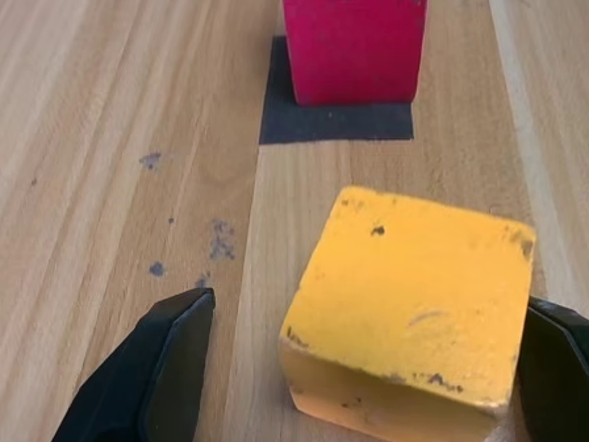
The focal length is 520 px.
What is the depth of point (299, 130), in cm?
16.7
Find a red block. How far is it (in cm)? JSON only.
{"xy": [354, 34], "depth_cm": 15.2}
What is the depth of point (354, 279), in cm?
9.4
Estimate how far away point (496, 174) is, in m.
0.149
